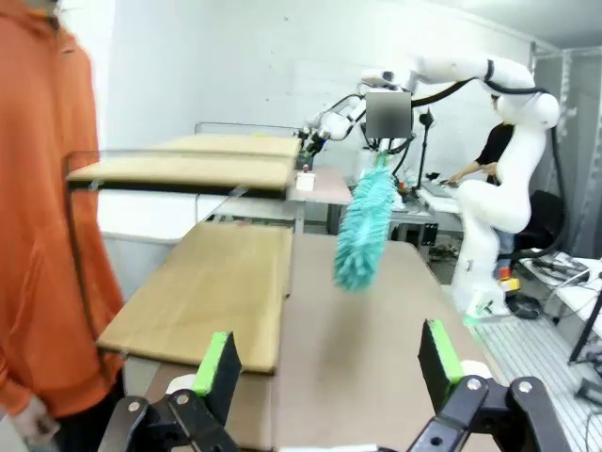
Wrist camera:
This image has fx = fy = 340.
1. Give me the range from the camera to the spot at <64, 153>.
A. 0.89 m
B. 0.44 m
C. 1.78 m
B
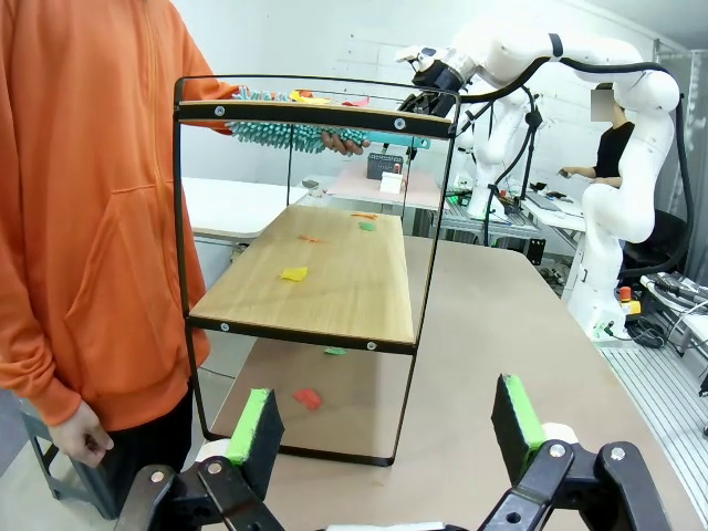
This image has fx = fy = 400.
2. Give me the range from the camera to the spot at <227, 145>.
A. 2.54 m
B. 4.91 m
A
